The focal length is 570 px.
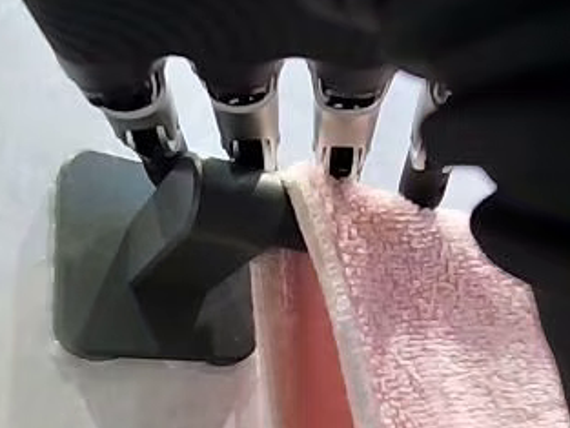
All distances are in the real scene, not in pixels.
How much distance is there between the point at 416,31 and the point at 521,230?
0.080 ft

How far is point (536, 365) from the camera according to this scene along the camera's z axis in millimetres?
175

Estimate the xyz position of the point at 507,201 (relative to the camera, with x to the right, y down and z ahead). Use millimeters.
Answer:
(25, -1, 65)

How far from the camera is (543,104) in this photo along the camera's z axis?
0.174 feet

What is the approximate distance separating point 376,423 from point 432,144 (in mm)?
96

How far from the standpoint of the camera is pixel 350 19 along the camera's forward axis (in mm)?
71

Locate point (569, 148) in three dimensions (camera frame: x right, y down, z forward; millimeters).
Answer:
(26, -6, 53)

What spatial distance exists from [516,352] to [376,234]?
6.0cm

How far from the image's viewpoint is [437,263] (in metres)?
0.176

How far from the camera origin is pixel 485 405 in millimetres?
166

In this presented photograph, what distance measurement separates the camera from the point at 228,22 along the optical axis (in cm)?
8.3

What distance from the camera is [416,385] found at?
15.7cm

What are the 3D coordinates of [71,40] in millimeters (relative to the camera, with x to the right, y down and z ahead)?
(-32, -25, 92)

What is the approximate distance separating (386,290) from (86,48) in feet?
0.346

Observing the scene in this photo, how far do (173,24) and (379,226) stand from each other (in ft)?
0.332

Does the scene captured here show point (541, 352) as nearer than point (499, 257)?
No

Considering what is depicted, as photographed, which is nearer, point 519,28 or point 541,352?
point 519,28

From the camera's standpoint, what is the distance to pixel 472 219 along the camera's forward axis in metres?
0.075

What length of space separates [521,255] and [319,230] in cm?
9.1

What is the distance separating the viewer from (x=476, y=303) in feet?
0.577
